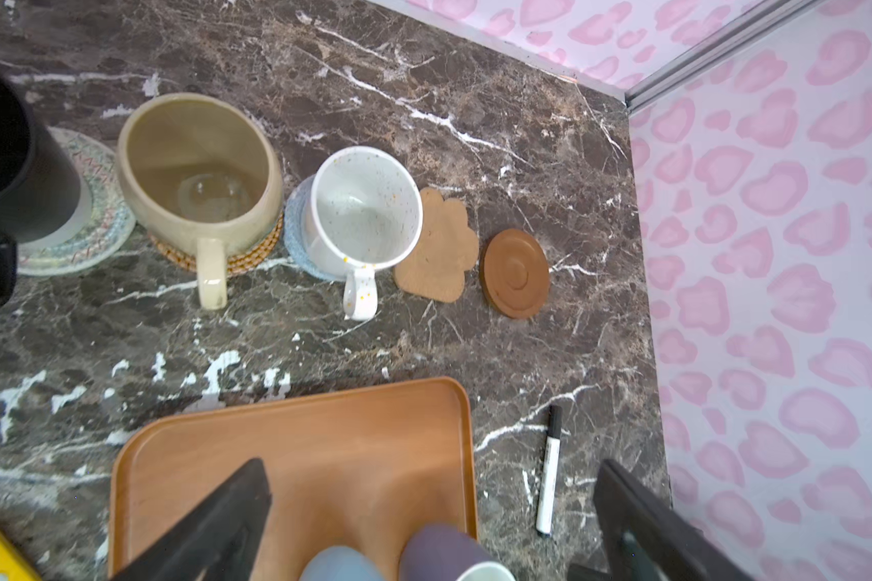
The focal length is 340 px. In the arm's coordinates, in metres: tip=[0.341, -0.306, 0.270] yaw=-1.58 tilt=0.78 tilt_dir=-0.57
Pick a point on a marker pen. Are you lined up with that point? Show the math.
Marker pen: at (544, 514)
Going straight down, the gripper lands at: (293, 389)
Gap right in the image ≈ 0.293 m
Gap up in the image ≈ -0.150 m
Image right, in the arm's axes = (cos(yaw), sin(yaw)) = (cos(-1.58), sin(-1.58)) = (-0.009, -1.000)
Image up, in the arm's axes = (-sin(yaw), cos(yaw)) = (1.000, -0.009)
Move = gap right × image right + gap up × image up = 0.293 × (-0.009, -1.000) + (-0.150) × (1.000, -0.009) = (-0.153, -0.292) m
New position = tip + move = (0.341, -0.306) + (-0.153, -0.292) = (0.188, -0.598) m
Distance to move = √((-0.153)² + (-0.292)²) = 0.330 m
Lined up (within 0.02 m)? 0.330 ≥ 0.02, so no
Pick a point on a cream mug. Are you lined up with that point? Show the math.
Cream mug: at (198, 170)
Going straight down, the gripper lands at: (293, 389)
Gap right in the image ≈ -0.090 m
Gap up in the image ≈ 0.175 m
Image right, in the arm's axes = (cos(yaw), sin(yaw)) = (cos(-1.58), sin(-1.58)) = (-0.009, -1.000)
Image up, in the arm's axes = (-sin(yaw), cos(yaw)) = (1.000, -0.009)
Move = gap right × image right + gap up × image up = -0.090 × (-0.009, -1.000) + 0.175 × (1.000, -0.009) = (0.176, 0.088) m
New position = tip + move = (0.341, -0.306) + (0.176, 0.088) = (0.517, -0.218) m
Distance to move = √(0.176² + 0.088²) = 0.197 m
Lined up (within 0.02 m)? 0.197 ≥ 0.02, so no
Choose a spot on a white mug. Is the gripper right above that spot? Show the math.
White mug: at (365, 214)
Going straight down, the gripper lands at: (293, 389)
Gap right in the image ≈ 0.056 m
Gap up in the image ≈ 0.161 m
Image right, in the arm's axes = (cos(yaw), sin(yaw)) = (cos(-1.58), sin(-1.58)) = (-0.009, -1.000)
Image up, in the arm's axes = (-sin(yaw), cos(yaw)) = (1.000, -0.009)
Move = gap right × image right + gap up × image up = 0.056 × (-0.009, -1.000) + 0.161 × (1.000, -0.009) = (0.160, -0.057) m
New position = tip + move = (0.341, -0.306) + (0.160, -0.057) = (0.501, -0.363) m
Distance to move = √(0.160² + (-0.057)²) = 0.170 m
Lined up (within 0.02 m)? 0.170 ≥ 0.02, so no
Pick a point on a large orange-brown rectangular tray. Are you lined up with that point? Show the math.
Large orange-brown rectangular tray: at (365, 454)
Going straight down, the gripper lands at: (293, 389)
Gap right in the image ≈ 0.070 m
Gap up in the image ≈ -0.061 m
Image right, in the arm's axes = (cos(yaw), sin(yaw)) = (cos(-1.58), sin(-1.58)) = (-0.009, -1.000)
Image up, in the arm's axes = (-sin(yaw), cos(yaw)) = (1.000, -0.009)
Move = gap right × image right + gap up × image up = 0.070 × (-0.009, -1.000) + (-0.061) × (1.000, -0.009) = (-0.062, -0.069) m
New position = tip + move = (0.341, -0.306) + (-0.062, -0.069) = (0.279, -0.375) m
Distance to move = √((-0.062)² + (-0.069)²) = 0.093 m
Lined up (within 0.02 m)? 0.093 ≥ 0.02, so no
